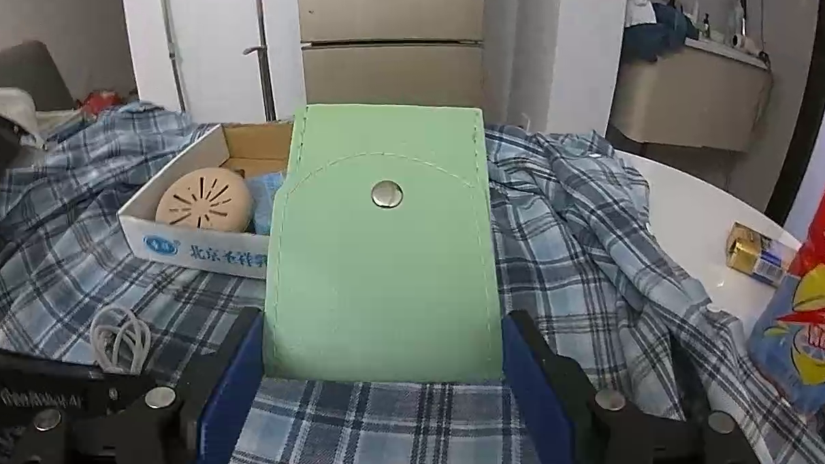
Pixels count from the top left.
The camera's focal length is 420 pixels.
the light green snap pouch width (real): 69 mm
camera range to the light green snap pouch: 124 mm
